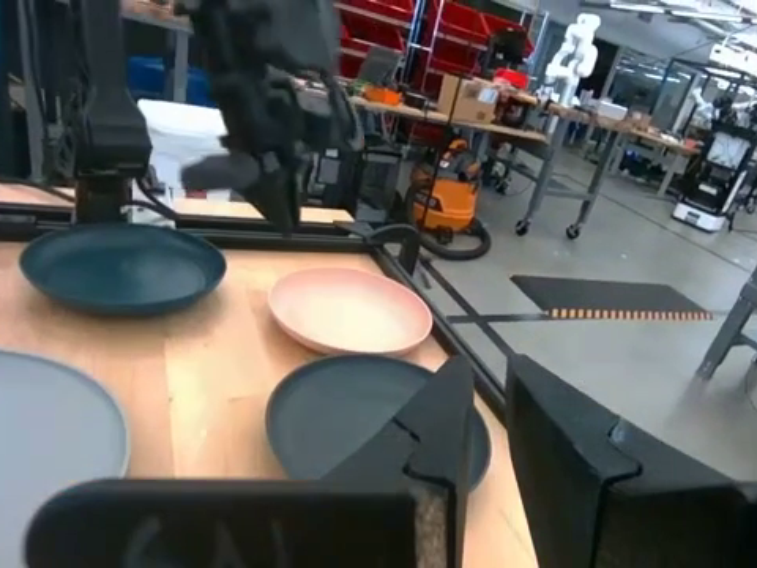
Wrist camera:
Q: Is the vacuum cleaner too broad to fit between fingers with a 34 in opening?
1) No
2) Yes
A: 1)
Q: To get to the vacuum cleaner, which way along the depth axis does the dark teal plate @ (123, 269) move, closer to the camera or farther from it?
1) closer
2) farther
A: 2)
Q: From the camera's view, compared with the grey plate @ (29, 433), is the vacuum cleaner right or left?
1) right
2) left
A: 1)
Q: Which way across the photo must the vacuum cleaner be dragged so that it reaches the dark teal plate @ (123, 269)? Pick right or left.
1) right
2) left
A: 2)
Q: Judging by depth from the camera, is the vacuum cleaner farther or closer than the grey plate @ (29, 433)?
1) closer
2) farther
A: 2)
Q: What should the robot do to move the vacuum cleaner @ (442, 191) to where the peach-pink plate @ (347, 310) is? Give the distances along the camera's left/right, up/down and forward/back.
1) left: 5.9 in, down: 24.2 in, back: 100.0 in
2) left: 5.9 in, up: 24.2 in, back: 100.0 in
3) right: 5.9 in, up: 24.2 in, back: 100.0 in
4) right: 5.9 in, down: 24.2 in, back: 100.0 in
A: 1)
